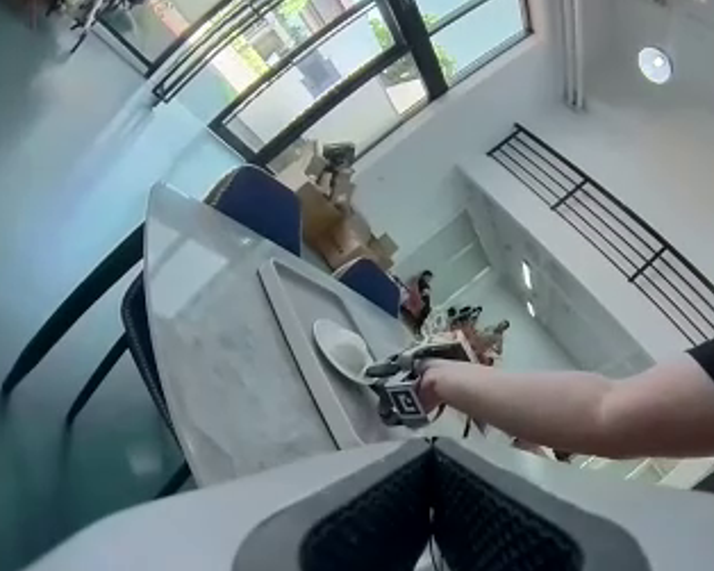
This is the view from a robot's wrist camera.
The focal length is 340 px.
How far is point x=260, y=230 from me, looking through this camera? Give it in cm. roughly 81.1 cm
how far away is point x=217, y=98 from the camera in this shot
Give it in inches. roughly 133.8 in
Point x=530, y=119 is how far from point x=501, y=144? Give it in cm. roughly 70.4 cm
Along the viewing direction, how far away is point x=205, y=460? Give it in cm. roughly 28.6 cm
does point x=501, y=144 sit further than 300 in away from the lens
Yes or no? no
